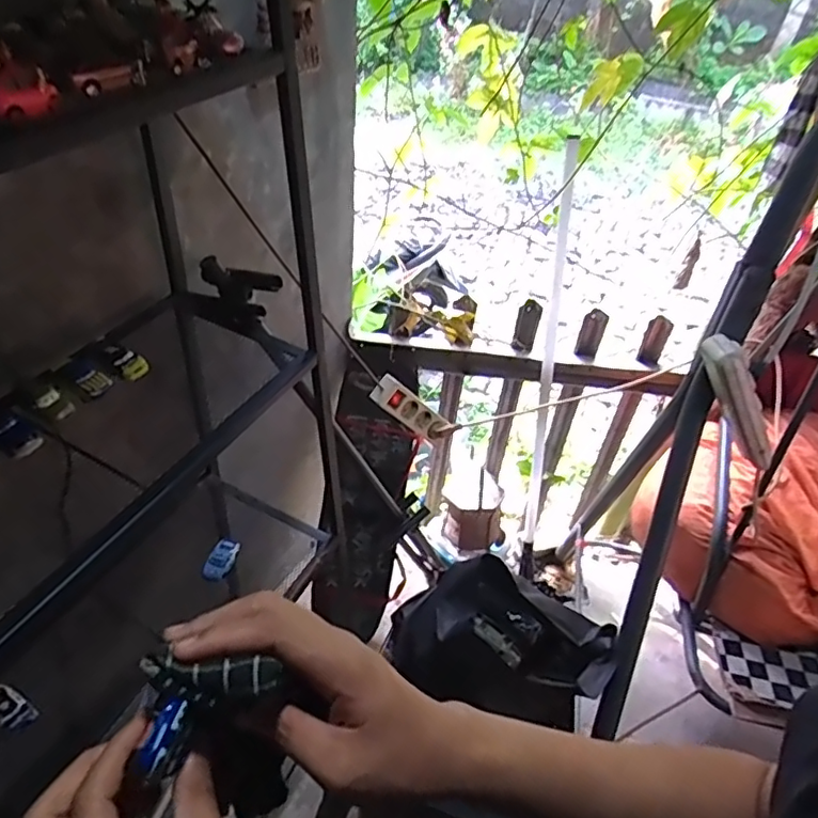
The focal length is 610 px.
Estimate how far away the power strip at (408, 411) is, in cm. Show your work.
Endpoints: (376, 383), (446, 437)
Real span ≈ 16.4 cm
Span in the image = √((446 - 376)² + (437 - 383)²) = 88 px
Depth = focal length · real span / span in the image = 610 · 16.4 / 88 = 113.7 cm
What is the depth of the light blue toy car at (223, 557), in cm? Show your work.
Endpoints: (232, 540), (210, 580)
Real span ≈ 7.3 cm
Span in the image = √((232 - 210)² + (580 - 540)²) = 46 px
Depth = focal length · real span / span in the image = 610 · 7.3 / 46 = 96.8 cm
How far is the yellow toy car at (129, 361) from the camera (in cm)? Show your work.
Endpoints: (103, 349), (148, 372)
Real span ≈ 6.1 cm
Span in the image = √((148 - 103)² + (372 - 349)²) = 51 px
Depth = focal length · real span / span in the image = 610 · 6.1 / 51 = 73.0 cm
